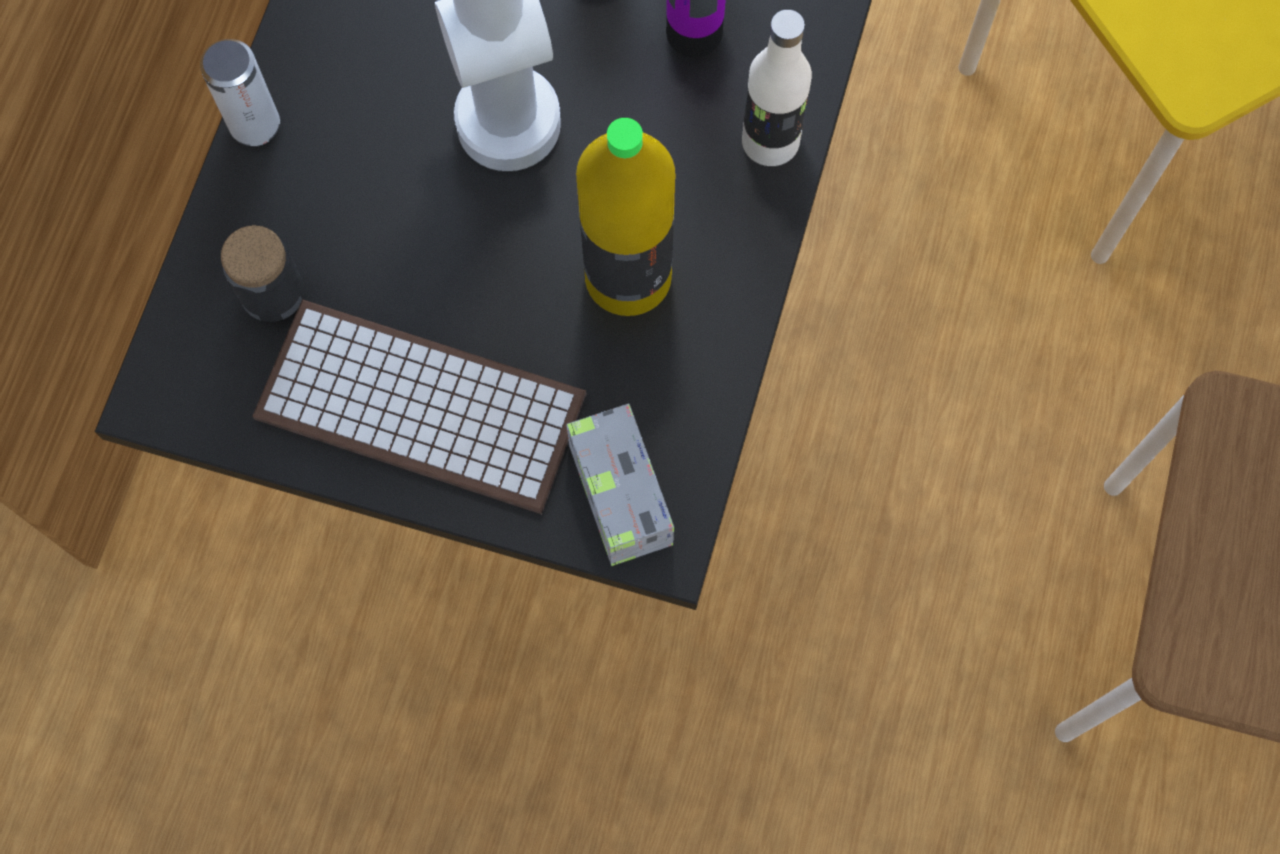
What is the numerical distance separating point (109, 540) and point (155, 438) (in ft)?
3.154

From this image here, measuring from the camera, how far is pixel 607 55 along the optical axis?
1864mm

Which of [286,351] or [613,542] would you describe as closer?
[613,542]

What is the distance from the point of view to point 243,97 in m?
1.734

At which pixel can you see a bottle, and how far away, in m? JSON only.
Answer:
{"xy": [777, 94], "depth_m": 1.686}

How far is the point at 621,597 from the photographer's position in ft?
8.543

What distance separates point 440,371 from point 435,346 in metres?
0.027

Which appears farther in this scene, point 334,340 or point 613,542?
point 334,340

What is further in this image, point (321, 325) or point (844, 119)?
point (844, 119)

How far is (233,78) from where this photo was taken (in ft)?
5.601

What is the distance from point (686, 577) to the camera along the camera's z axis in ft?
5.557

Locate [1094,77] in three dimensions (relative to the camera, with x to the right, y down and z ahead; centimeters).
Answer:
(73.6, -56.6, 286.1)

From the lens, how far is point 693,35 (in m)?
1.820

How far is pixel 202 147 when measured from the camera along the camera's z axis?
257.2cm

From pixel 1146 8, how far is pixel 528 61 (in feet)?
3.591

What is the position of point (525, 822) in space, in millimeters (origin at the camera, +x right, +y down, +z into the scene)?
(-162, 561, 2506)

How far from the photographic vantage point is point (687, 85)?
1.853 m

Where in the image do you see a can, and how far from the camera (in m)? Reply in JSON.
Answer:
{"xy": [240, 92], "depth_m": 1.724}

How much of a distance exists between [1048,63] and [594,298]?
1.384 meters
